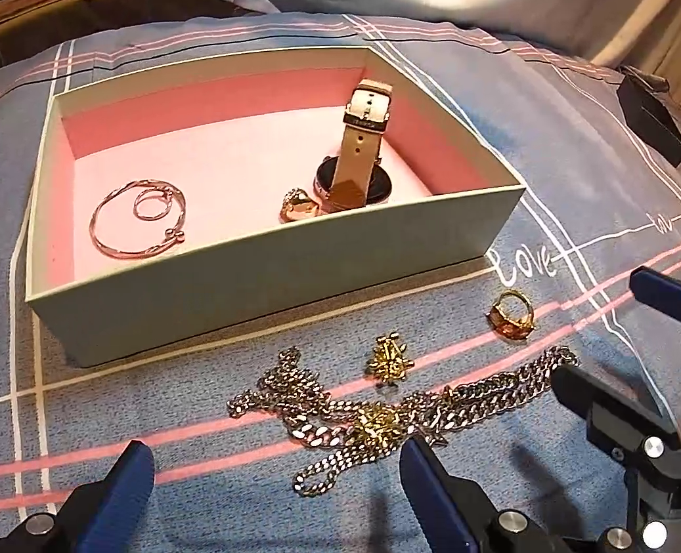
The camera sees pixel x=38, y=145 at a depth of 21 centimeters.
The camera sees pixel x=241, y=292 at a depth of 14 centimeters.
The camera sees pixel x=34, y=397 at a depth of 12 centimeters.
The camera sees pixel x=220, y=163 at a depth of 21 centimeters.
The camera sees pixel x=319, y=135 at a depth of 24 centimeters.
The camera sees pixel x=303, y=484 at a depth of 12 centimeters.
